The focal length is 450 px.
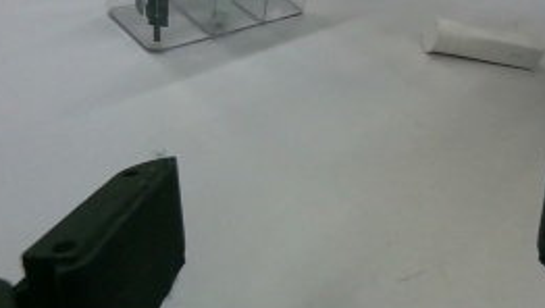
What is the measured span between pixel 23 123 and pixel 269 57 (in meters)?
0.14

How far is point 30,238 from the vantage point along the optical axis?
179 mm

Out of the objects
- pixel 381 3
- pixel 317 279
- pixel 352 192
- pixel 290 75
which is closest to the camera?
pixel 317 279

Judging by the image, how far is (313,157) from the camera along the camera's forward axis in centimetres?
23.0

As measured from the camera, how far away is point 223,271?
17.7cm

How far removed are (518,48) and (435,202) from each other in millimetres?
175

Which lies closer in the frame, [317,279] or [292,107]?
[317,279]

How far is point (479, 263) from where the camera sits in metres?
0.19

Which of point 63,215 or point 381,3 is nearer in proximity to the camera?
point 63,215

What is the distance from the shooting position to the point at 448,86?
0.30m

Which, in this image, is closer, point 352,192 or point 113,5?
point 352,192

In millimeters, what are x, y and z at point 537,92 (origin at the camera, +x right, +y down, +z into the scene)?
(194, -45, 308)

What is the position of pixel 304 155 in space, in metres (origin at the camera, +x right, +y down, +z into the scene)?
(0.017, 0.000, 0.230)

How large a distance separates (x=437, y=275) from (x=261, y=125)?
116 mm

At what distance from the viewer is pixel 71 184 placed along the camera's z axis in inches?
7.88

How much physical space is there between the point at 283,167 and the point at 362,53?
13.3 cm

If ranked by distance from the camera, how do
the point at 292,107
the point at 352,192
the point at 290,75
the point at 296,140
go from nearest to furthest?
the point at 352,192, the point at 296,140, the point at 292,107, the point at 290,75

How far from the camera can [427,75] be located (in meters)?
0.30

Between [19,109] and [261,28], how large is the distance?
15.7cm

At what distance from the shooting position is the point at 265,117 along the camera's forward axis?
24.8cm

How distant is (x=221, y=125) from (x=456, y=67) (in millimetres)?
184

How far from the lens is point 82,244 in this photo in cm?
6.7

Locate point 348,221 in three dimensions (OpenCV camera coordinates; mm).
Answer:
(35, 30, 202)
